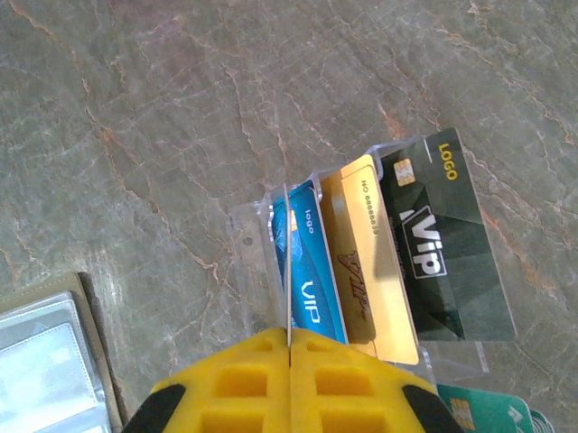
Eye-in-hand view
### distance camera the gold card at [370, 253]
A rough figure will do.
Around 0.16 metres

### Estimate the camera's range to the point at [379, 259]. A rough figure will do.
Around 0.15 metres

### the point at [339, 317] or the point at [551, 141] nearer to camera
The point at [339, 317]

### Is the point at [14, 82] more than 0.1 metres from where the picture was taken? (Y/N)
Y

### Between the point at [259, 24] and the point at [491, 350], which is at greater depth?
The point at [259, 24]

